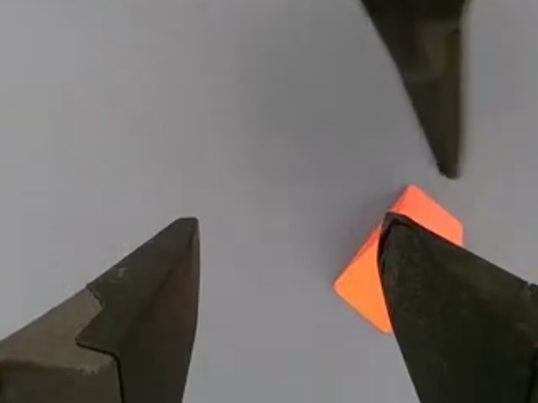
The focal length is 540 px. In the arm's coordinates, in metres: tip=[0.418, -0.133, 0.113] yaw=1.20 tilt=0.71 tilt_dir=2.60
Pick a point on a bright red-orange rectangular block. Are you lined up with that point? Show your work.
Bright red-orange rectangular block: at (358, 287)
Going straight down, the gripper lands at: (226, 294)
Gap right in the image ≈ 0.053 m
Gap up in the image ≈ 0.004 m
Image right, in the arm's axes = (cos(yaw), sin(yaw)) = (cos(1.20), sin(1.20)) = (0.362, 0.932)
Image up, in the arm's axes = (-sin(yaw), cos(yaw)) = (-0.932, 0.362)
Move = gap right × image right + gap up × image up = 0.053 × (0.362, 0.932) + 0.004 × (-0.932, 0.362) = (0.015, 0.051) m
New position = tip + move = (0.418, -0.133) + (0.015, 0.051) = (0.433, -0.082) m
Distance to move = √(0.015² + 0.051²) = 0.053 m
Lined up (within 0.02 m)? 0.053 ≥ 0.02, so no
